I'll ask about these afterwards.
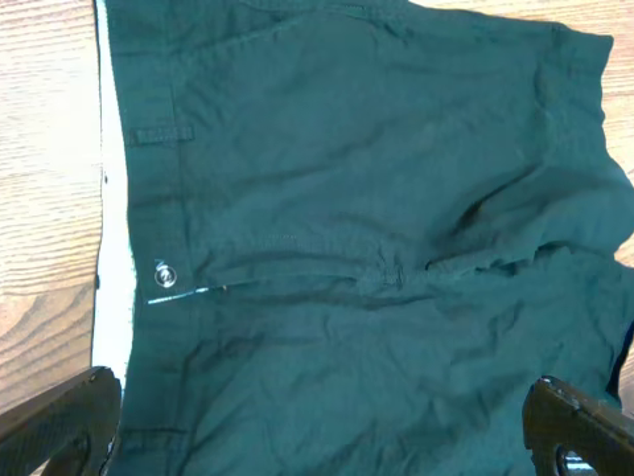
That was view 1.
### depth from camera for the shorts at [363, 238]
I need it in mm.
379 mm or so.

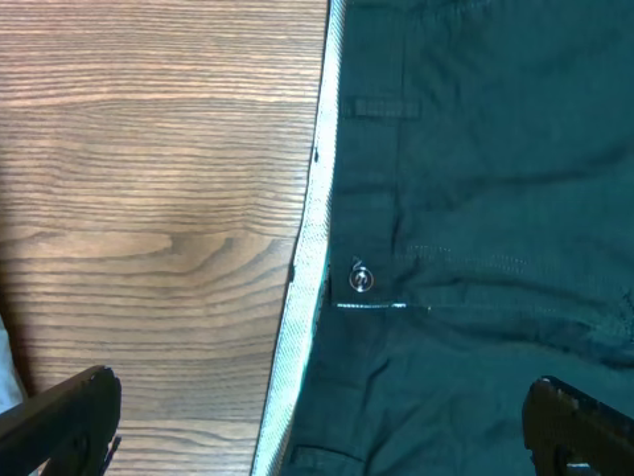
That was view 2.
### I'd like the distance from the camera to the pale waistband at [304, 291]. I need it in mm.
285 mm, roughly.

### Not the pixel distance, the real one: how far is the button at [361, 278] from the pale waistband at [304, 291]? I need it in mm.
Close to 39 mm.

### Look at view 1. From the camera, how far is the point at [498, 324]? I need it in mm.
416 mm.

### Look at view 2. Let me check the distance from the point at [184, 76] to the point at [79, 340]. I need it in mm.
About 186 mm apart.

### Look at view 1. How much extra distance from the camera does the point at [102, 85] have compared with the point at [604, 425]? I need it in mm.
Around 266 mm, I think.

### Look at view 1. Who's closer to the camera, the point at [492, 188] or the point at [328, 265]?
The point at [328, 265], it seems.

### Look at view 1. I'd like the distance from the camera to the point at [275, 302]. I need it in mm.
Its depth is about 357 mm.

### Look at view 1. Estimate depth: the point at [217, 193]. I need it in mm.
It's roughly 343 mm from the lens.

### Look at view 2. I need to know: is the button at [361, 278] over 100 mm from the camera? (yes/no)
Yes

